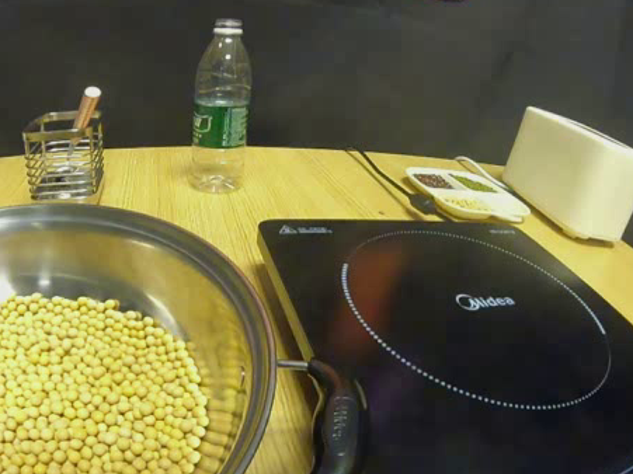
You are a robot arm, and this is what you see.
What's the range from the camera to the spot at (396,175)?
27.0 inches
What distance separates the spot at (362,164) from the camera?
28.7 inches
How far from the camera would you say the spot at (490,20) is?
30.0 inches
How far is the spot at (243,107) from where the picture was taken?
19.5 inches
Say the depth of the spot at (207,405).
8.5 inches
What's the range from the camera to the spot at (432,446)?
6.9 inches
Estimate how far from the lens the spot at (493,82) is.
33.4 inches
Taking depth into account, what's the distance between the spot at (207,405) and the spot at (362,164)?
22.8 inches
